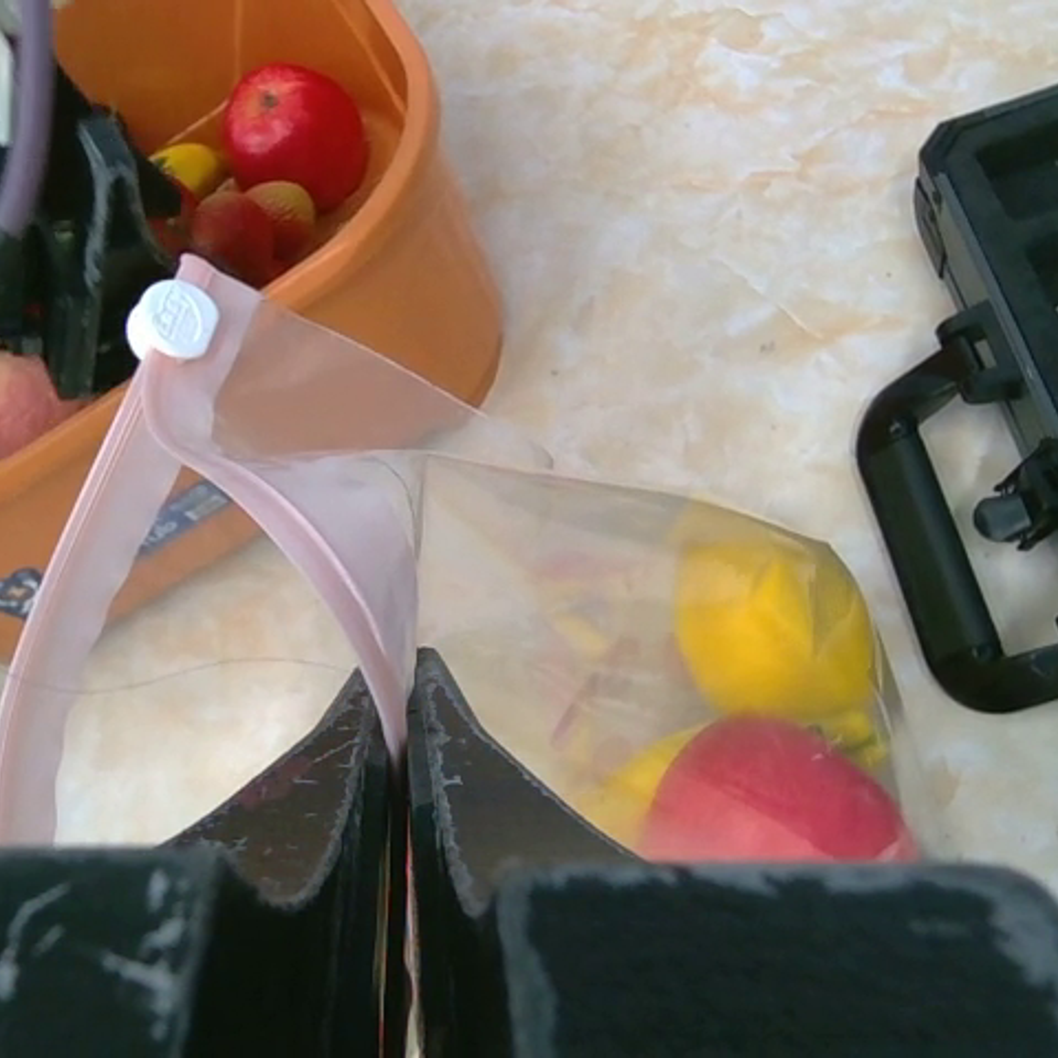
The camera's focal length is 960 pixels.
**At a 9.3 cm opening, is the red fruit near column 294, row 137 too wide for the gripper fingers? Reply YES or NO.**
NO

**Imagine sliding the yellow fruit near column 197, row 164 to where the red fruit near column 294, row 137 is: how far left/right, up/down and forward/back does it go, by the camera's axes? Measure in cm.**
5.6 cm right, 0.4 cm up, 2.4 cm back

